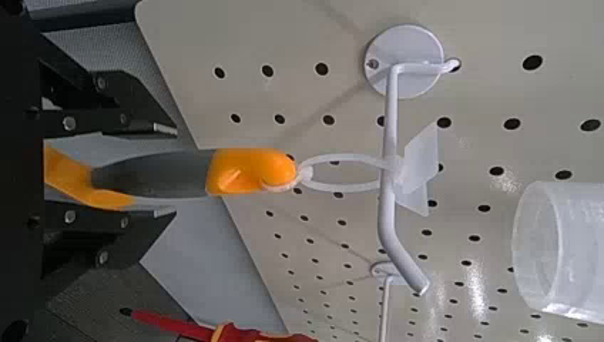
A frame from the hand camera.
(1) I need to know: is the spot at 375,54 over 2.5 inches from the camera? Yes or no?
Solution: Yes.
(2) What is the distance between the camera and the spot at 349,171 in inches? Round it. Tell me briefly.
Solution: Roughly 7 inches from the viewpoint.
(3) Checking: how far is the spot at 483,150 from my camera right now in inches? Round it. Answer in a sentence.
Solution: The camera is 6 inches from the spot at 483,150.
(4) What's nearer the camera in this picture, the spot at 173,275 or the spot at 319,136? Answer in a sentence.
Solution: The spot at 319,136 is closer to the camera.
